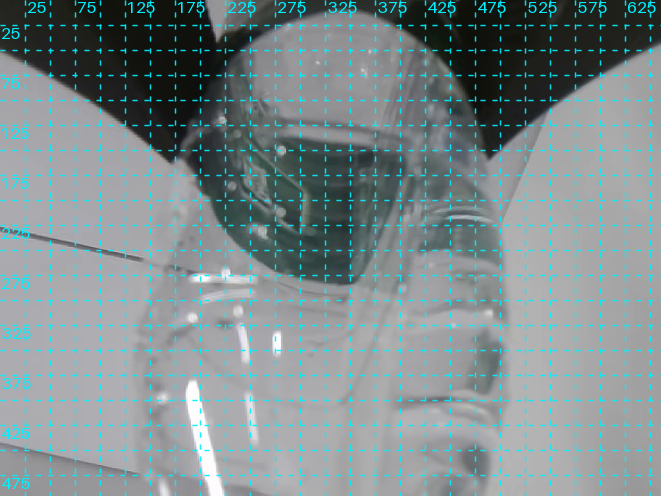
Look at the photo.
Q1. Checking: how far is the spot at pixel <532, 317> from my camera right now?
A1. Approx. 359 mm

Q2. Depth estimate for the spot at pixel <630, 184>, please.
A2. Approx. 268 mm

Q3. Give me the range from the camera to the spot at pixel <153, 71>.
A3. Approx. 75 mm

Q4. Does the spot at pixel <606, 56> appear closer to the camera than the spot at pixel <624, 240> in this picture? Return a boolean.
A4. True

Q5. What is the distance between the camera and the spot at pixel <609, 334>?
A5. Approx. 261 mm

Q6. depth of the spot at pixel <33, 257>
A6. Approx. 465 mm

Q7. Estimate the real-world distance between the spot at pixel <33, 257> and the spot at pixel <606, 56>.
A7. Approx. 501 mm

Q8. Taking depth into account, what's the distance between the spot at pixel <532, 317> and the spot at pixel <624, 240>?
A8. Approx. 108 mm

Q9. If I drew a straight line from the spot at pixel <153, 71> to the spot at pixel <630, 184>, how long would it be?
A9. Approx. 267 mm

